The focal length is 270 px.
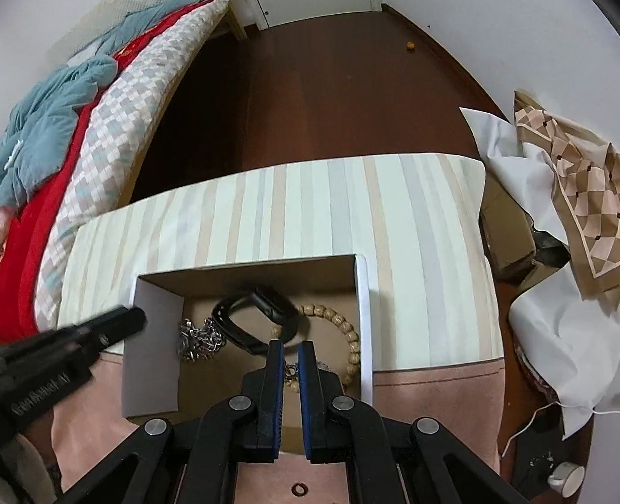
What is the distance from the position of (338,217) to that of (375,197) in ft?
0.140

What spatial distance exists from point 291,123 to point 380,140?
34.6cm

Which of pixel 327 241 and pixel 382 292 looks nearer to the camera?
pixel 382 292

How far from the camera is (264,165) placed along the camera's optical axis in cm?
90.4

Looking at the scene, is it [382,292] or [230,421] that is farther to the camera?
[382,292]

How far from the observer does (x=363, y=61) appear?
1095 millimetres

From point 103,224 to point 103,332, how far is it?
0.306m

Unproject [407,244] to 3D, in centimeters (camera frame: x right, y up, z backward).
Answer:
(8.6, 0.8, -23.2)

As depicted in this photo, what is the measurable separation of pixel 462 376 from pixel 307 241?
181mm

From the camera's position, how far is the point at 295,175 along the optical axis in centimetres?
28.6

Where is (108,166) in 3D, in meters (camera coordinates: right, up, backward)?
(-0.387, 0.181, -0.411)

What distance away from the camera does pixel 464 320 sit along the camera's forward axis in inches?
7.72

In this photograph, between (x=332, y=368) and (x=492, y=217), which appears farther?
(x=492, y=217)

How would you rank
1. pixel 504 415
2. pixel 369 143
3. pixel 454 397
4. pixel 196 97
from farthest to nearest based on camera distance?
pixel 196 97, pixel 369 143, pixel 504 415, pixel 454 397

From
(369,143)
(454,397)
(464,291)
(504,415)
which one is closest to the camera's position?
(454,397)

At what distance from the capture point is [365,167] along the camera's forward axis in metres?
0.273

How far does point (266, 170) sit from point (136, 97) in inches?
20.62

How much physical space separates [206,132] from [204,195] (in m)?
0.951

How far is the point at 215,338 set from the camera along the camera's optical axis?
0.227m

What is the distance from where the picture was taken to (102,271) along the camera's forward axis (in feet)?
0.976

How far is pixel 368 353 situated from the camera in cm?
13.7

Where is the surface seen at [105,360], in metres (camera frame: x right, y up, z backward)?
(-0.244, -0.124, -0.241)

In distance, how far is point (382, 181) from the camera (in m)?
0.263
